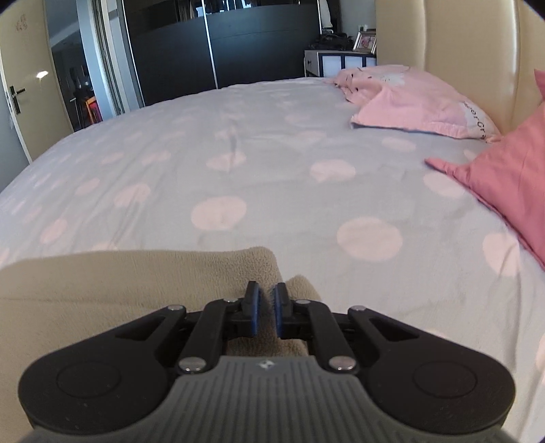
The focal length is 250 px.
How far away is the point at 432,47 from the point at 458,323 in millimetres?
992

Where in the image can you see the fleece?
(102, 289)

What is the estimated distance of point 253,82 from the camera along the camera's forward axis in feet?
6.13

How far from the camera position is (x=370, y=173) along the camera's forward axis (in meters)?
0.36

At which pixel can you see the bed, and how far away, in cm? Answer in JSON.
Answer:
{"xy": [238, 136], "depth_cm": 53.4}

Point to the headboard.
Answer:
(442, 34)

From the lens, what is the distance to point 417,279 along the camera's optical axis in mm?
211

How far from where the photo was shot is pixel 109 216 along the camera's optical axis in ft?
1.16

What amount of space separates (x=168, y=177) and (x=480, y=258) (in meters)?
0.48

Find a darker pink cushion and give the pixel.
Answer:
[503, 176]

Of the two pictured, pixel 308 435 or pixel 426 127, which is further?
pixel 426 127

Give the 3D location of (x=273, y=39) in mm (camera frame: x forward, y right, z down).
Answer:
(1637, 32, -1519)

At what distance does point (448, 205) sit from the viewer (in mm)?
286

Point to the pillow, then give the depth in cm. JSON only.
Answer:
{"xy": [415, 102], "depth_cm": 51.7}

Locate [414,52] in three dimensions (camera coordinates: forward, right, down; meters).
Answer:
(0.734, 0.595, -0.722)

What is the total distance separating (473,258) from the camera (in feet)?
0.70

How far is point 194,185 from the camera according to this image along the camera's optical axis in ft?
1.27

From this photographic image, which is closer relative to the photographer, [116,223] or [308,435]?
[308,435]

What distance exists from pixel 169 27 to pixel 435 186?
2.29 m

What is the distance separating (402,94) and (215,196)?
1.857 feet

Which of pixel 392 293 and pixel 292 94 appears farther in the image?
pixel 292 94

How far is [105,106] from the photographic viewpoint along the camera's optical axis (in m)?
2.75
